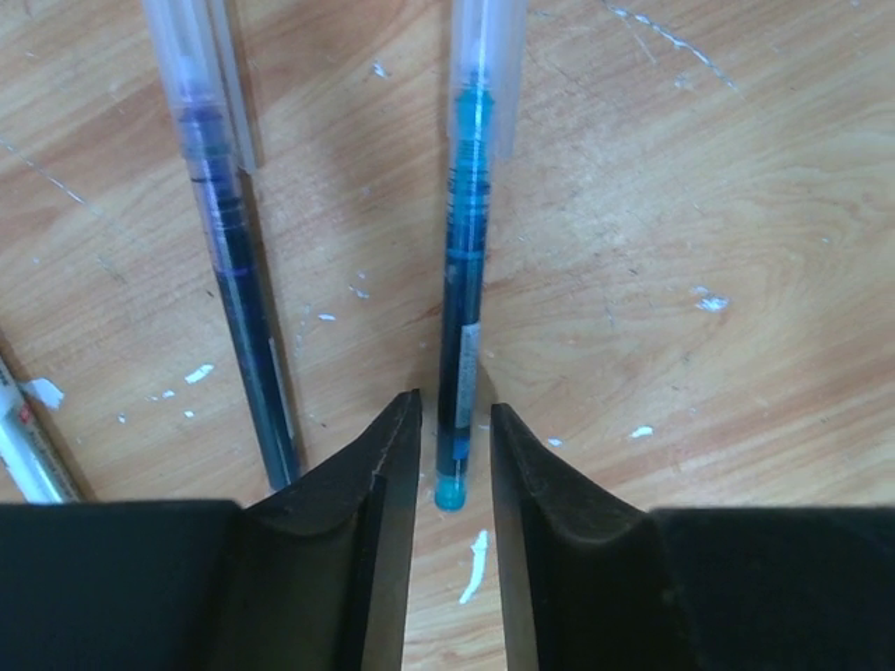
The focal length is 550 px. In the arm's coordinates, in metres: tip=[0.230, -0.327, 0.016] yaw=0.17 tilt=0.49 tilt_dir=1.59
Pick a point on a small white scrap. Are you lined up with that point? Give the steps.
Small white scrap: at (42, 390)
Going straight down, the gripper lands at: (453, 408)
Error right in the image ≈ -0.108 m
Error up in the image ≈ 0.006 m
Image right, in the arm's axes = (cos(yaw), sin(yaw)) = (cos(0.17), sin(0.17)) = (0.986, 0.169)
Image up, in the arm's axes = (-sin(yaw), cos(yaw)) = (-0.169, 0.986)
Move = error right · image right + error up · image up = -0.108 · (0.986, 0.169) + 0.006 · (-0.169, 0.986) = (-0.108, -0.012) m
Target = tip + move = (0.230, -0.327) + (-0.108, -0.012) = (0.122, -0.339) m
Distance to move = √((-0.108)² + (-0.012)²) = 0.109 m
Lined up (within 0.02 m)? 0.109 ≥ 0.02, so no
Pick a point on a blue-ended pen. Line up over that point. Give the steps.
Blue-ended pen: at (490, 27)
Going straight down, the gripper lands at: (453, 408)
Error right in the image ≈ 0.006 m
Error up in the image ≈ 0.091 m
Image right, in the arm's axes = (cos(yaw), sin(yaw)) = (cos(0.17), sin(0.17)) = (0.986, 0.169)
Image up, in the arm's axes = (-sin(yaw), cos(yaw)) = (-0.169, 0.986)
Move = error right · image right + error up · image up = 0.006 · (0.986, 0.169) + 0.091 · (-0.169, 0.986) = (-0.009, 0.091) m
Target = tip + move = (0.230, -0.327) + (-0.009, 0.091) = (0.221, -0.236) m
Distance to move = √((-0.009)² + 0.091²) = 0.091 m
Lined up to begin with (within 0.02 m)? 0.091 ≥ 0.02, so no
